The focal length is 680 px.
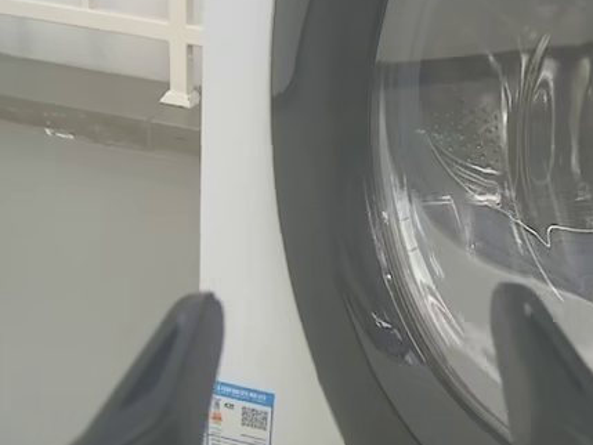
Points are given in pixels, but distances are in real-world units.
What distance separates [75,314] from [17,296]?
0.091 m

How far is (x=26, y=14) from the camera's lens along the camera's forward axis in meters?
1.329

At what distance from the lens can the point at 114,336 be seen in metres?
0.883

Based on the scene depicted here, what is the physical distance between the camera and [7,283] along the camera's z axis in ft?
3.215

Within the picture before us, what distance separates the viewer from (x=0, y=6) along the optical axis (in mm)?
1332

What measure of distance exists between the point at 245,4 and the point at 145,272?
61.5 cm

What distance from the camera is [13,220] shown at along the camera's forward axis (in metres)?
1.119

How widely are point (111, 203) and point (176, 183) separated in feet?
0.395

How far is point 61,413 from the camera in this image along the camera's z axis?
2.522 ft

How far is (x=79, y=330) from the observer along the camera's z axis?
0.895 meters

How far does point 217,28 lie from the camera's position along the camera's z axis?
18.54 inches

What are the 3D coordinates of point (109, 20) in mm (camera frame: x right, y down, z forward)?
(-348, -381, 1303)

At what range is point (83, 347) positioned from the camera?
2.859 feet

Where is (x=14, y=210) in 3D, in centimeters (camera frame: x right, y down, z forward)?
(-44.7, -2.0, 114.2)

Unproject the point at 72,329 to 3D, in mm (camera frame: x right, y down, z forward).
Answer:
(-278, 134, 900)
